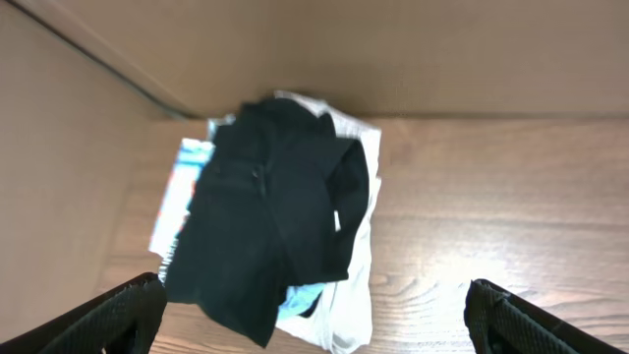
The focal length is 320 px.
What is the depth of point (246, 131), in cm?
36.2
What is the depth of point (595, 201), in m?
0.43
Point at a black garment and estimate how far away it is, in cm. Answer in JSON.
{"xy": [285, 175], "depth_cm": 32.3}
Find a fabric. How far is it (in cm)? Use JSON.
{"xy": [337, 327], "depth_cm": 40.8}
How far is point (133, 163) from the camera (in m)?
0.60
